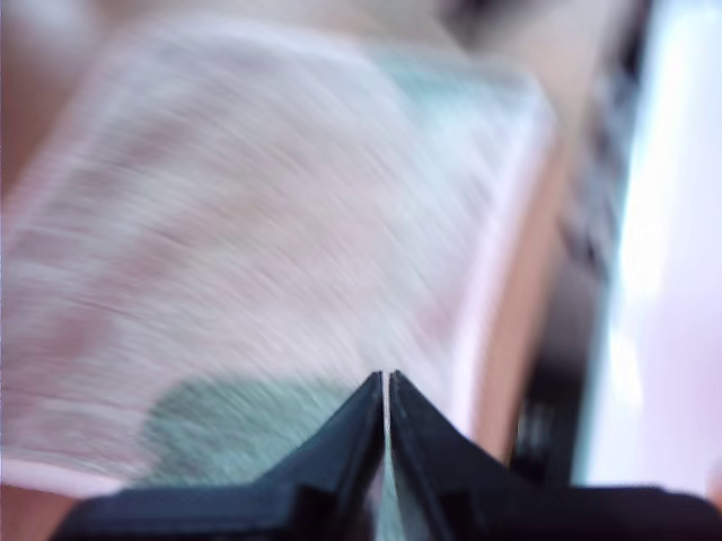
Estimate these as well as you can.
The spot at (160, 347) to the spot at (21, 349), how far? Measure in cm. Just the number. 6.5
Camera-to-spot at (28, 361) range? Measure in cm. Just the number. 23.4
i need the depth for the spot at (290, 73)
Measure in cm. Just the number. 32.2
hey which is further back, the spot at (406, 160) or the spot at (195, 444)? spot at (406, 160)
